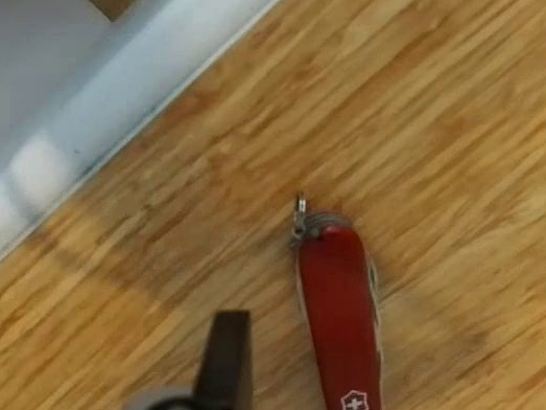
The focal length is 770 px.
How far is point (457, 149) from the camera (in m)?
0.230
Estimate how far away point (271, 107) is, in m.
0.219
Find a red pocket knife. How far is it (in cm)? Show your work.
Location: (335, 272)
Edge pixels: (310, 326), (377, 317)
Size in the image = √((377 - 310)² + (326 - 317)²) = 68 px
True size ≈ 2.1 cm
Depth = focal length · true size / size in the image = 770 · 2.1 / 68 = 23.8 cm
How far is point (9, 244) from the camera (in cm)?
24.3
